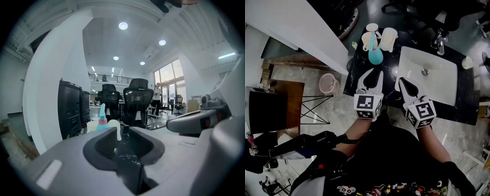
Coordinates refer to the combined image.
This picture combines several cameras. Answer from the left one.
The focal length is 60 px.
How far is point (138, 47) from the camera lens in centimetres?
359.5

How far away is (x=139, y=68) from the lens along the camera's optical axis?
19.660ft

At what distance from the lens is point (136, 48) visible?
148.11 inches

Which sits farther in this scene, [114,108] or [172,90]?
[172,90]

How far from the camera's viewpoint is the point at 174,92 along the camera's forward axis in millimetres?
3843

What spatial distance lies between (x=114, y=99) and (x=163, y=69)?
634.4cm

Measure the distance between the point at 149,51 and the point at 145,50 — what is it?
15.28 inches

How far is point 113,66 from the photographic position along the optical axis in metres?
6.005

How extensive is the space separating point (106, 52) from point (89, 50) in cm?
171.0

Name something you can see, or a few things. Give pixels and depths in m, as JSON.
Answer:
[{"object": "bottle", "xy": [102, 118], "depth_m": 0.186}]

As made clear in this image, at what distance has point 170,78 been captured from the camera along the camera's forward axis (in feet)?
13.522

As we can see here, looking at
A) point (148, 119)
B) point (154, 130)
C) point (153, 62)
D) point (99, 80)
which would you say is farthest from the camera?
point (99, 80)

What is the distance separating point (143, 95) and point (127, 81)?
5.755 meters

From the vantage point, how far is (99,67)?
6014 millimetres

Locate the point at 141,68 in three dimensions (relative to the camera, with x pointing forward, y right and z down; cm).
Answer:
(592.7, 213.1, -341.1)

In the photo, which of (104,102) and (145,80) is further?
(104,102)

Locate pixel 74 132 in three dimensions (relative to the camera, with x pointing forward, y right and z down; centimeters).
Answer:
(70.6, -80.5, 57.0)

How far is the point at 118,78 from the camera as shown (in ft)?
21.016
